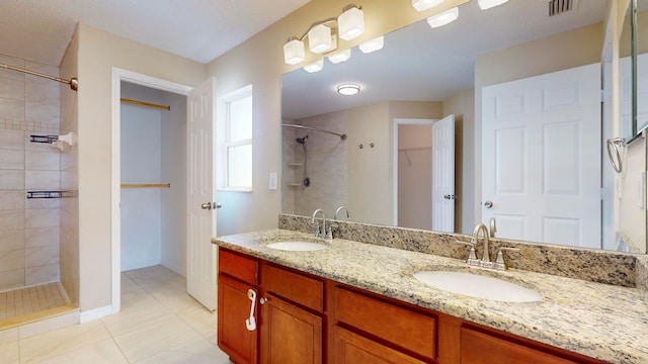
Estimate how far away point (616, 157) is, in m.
1.026
